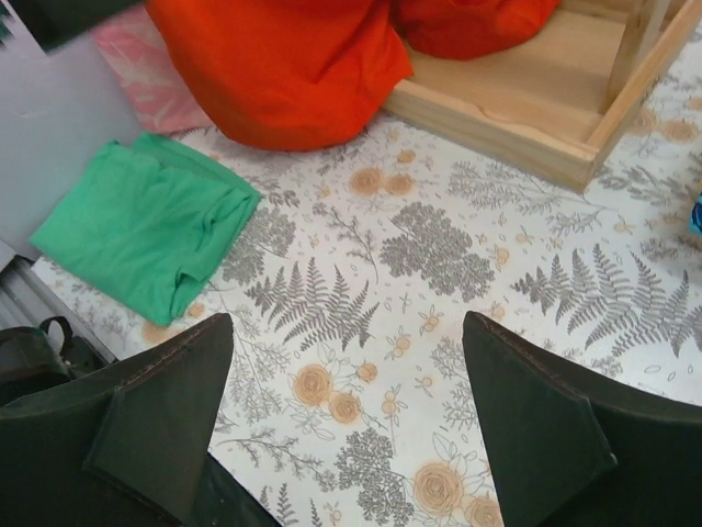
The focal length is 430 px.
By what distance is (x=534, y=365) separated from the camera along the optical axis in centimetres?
9.6

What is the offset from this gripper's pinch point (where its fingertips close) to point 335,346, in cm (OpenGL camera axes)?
(-1.5, -5.9, -28.5)

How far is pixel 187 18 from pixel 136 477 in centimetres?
44.2

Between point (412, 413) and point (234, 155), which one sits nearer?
point (412, 413)

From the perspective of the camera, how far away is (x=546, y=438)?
86 mm

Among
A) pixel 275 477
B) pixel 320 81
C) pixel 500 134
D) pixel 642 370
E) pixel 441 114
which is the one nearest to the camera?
pixel 642 370

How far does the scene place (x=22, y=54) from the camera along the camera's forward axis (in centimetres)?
51.7

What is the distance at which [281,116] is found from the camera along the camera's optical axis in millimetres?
491

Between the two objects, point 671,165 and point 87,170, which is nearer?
point 671,165

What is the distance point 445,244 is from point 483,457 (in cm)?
20.3

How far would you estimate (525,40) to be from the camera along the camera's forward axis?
0.511 metres

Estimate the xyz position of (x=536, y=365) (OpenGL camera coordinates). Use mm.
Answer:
(42, -22, -96)

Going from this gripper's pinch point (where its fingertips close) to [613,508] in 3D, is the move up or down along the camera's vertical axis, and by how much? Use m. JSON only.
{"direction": "down", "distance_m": 0.019}

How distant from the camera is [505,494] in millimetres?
109

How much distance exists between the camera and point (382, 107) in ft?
1.735

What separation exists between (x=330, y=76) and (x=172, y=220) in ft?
0.859

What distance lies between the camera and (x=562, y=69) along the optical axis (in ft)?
1.588

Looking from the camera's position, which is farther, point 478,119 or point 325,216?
point 325,216

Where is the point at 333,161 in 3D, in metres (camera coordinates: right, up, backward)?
(-0.021, 0.131, -0.531)

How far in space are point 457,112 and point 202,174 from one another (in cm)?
33.6

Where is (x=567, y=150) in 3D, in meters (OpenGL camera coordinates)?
(0.198, 0.108, -0.393)

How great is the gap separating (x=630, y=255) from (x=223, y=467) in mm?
433

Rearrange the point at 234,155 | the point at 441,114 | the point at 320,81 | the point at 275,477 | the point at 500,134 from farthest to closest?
the point at 234,155, the point at 320,81, the point at 441,114, the point at 500,134, the point at 275,477

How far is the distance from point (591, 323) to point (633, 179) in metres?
0.155

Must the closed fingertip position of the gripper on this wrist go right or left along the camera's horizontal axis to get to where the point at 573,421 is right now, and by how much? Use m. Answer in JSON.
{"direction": "right", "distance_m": 0.041}

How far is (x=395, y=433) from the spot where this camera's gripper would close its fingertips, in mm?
272

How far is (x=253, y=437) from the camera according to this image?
0.421m
